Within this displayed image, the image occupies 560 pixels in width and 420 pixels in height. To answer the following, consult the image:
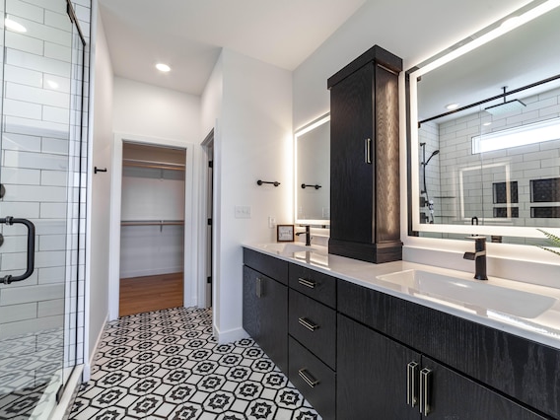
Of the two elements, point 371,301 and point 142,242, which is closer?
point 371,301

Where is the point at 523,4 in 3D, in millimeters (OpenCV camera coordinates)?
(1088, -918, 1098)

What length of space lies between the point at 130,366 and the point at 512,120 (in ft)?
9.31

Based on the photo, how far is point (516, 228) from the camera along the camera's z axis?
3.68 feet

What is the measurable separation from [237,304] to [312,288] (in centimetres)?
120

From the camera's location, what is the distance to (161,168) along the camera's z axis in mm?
4491

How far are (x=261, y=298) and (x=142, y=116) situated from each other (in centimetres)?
247

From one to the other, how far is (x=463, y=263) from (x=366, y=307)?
2.01 ft

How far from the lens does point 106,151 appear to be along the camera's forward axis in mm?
2524

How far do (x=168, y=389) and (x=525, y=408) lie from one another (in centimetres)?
185

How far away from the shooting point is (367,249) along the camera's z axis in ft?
4.95

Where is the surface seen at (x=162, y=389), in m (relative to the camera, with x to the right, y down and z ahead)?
(-0.76, 1.17, 1.70)

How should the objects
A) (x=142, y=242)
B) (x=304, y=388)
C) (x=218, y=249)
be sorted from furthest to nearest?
(x=142, y=242) > (x=218, y=249) > (x=304, y=388)

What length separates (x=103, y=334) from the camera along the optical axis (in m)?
2.46

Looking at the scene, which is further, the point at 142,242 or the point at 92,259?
the point at 142,242

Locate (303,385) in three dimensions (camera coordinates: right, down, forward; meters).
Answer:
(0.14, 1.02, 1.49)

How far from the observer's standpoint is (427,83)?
1.51m

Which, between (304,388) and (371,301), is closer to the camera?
(371,301)

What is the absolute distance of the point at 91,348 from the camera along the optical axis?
1.99 metres

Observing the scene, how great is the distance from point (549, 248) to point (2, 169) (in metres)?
2.78

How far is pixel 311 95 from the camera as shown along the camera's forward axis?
2444mm

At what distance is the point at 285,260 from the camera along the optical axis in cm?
169

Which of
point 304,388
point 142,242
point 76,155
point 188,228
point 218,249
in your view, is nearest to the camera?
point 304,388
